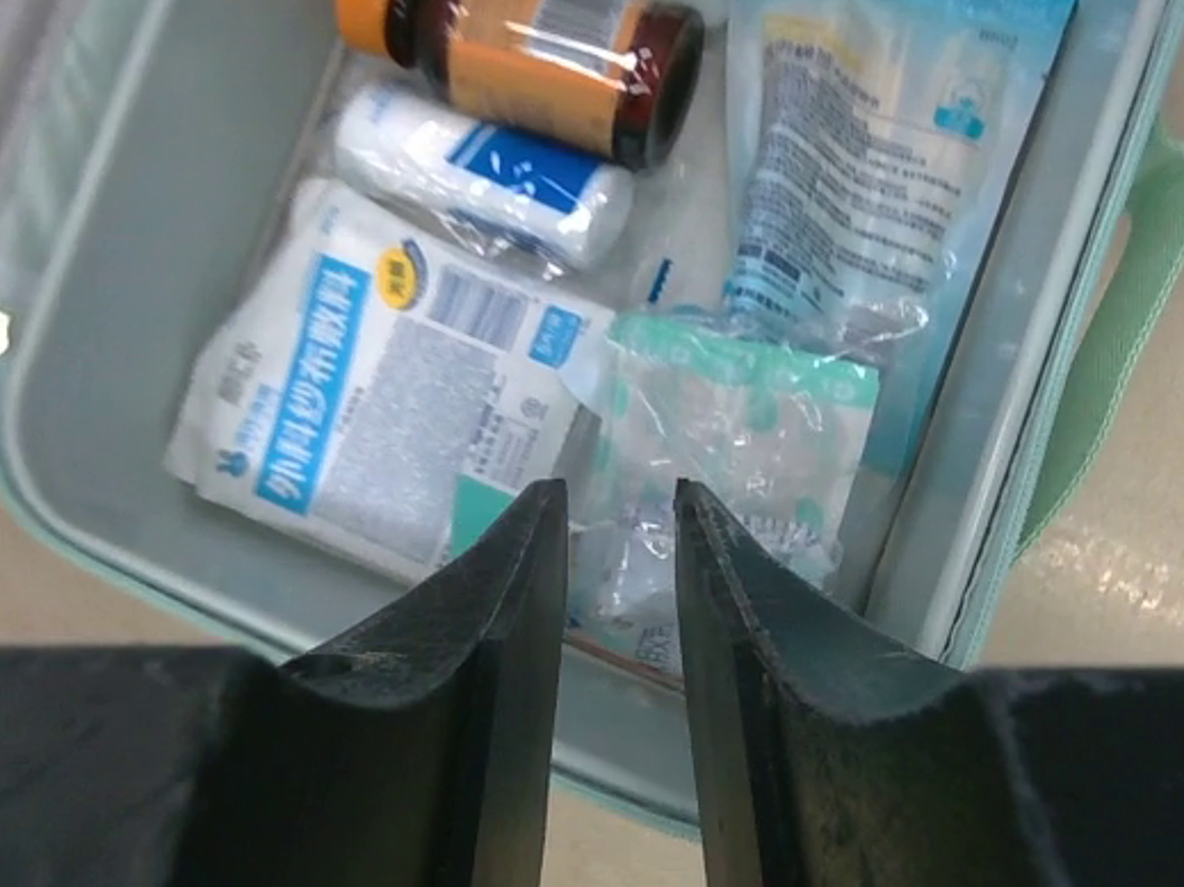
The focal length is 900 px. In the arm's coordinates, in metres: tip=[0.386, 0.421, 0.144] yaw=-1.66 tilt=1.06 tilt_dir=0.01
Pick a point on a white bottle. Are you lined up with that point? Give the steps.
White bottle: at (548, 199)
Spot straight below the gripper: (661, 516)
Error right in the picture ≈ -0.032 m
Error up in the picture ≈ 0.085 m
Picture right, in the arm's axes = (cos(yaw), sin(yaw)) = (cos(-1.66), sin(-1.66)) = (-0.089, -0.996)
Picture up, in the arm's axes = (-sin(yaw), cos(yaw)) = (0.996, -0.089)
Move = error right · picture right + error up · picture up = -0.032 · (-0.089, -0.996) + 0.085 · (0.996, -0.089) = (0.088, 0.024) m
Goal = tip + move = (0.386, 0.421) + (0.088, 0.024) = (0.474, 0.445) m
Length of the move = √(0.088² + 0.024²) = 0.091 m
Lined up (within 0.02 m)? 0.091 ≥ 0.02, so no
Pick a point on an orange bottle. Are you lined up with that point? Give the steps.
Orange bottle: at (578, 62)
Spot straight below the gripper: (661, 516)
Error right in the picture ≈ -0.021 m
Error up in the picture ≈ 0.115 m
Picture right, in the arm's axes = (cos(yaw), sin(yaw)) = (cos(-1.66), sin(-1.66)) = (-0.089, -0.996)
Picture up, in the arm's axes = (-sin(yaw), cos(yaw)) = (0.996, -0.089)
Move = error right · picture right + error up · picture up = -0.021 · (-0.089, -0.996) + 0.115 · (0.996, -0.089) = (0.116, 0.011) m
Goal = tip + move = (0.386, 0.421) + (0.116, 0.011) = (0.502, 0.432) m
Length of the move = √(0.116² + 0.011²) = 0.117 m
Lined up (within 0.02 m)? 0.117 ≥ 0.02, so no
